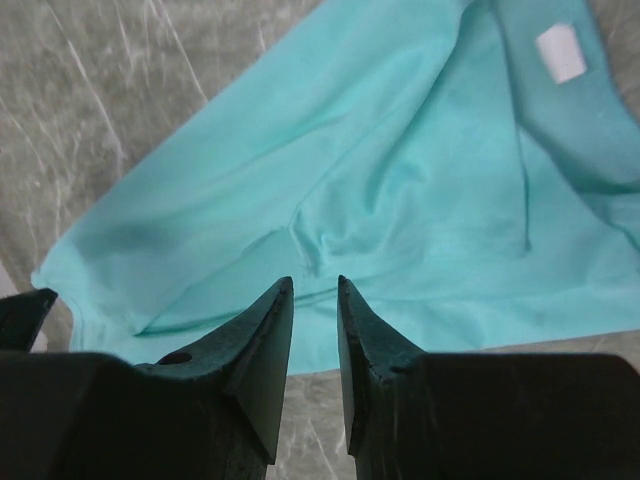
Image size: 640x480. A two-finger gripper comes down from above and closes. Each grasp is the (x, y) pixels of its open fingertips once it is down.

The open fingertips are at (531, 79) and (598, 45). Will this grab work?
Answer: Yes

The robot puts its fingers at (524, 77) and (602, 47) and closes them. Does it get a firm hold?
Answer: Yes

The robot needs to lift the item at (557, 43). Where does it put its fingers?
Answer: [[521, 72], [601, 32]]

